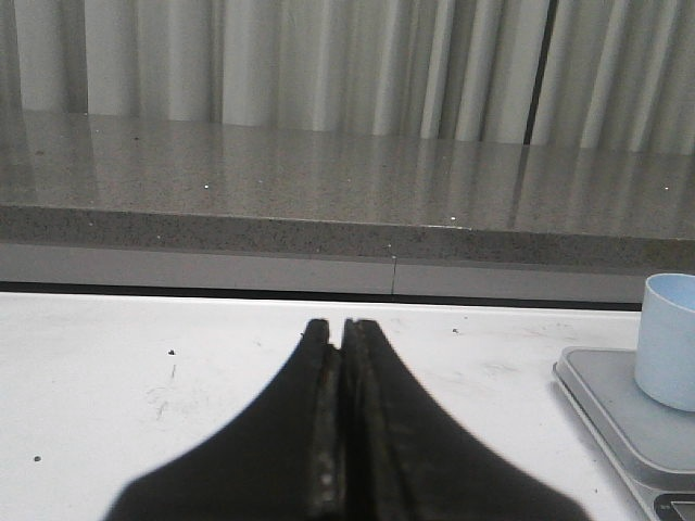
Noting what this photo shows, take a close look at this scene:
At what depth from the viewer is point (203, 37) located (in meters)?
1.079

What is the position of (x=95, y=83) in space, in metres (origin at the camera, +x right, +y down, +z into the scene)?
(-0.504, -0.305, 1.069)

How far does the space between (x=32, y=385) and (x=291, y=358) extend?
1.346 feet

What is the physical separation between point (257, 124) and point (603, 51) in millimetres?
758

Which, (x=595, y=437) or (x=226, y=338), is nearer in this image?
(x=595, y=437)

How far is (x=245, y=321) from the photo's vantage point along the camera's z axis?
0.546 m

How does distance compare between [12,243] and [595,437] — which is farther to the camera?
[12,243]

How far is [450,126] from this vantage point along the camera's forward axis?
3.878 ft

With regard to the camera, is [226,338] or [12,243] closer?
[226,338]

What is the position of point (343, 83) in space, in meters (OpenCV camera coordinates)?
(-0.010, -0.325, 1.129)

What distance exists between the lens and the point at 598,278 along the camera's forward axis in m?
0.626

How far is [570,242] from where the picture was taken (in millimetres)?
595

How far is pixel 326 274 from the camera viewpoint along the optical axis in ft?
1.978

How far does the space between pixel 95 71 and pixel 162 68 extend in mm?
126

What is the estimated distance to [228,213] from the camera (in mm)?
569

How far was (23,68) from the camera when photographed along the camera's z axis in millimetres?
1055

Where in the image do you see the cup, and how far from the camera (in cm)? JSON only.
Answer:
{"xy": [668, 340], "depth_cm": 38.0}

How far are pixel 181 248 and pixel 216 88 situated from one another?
0.668m
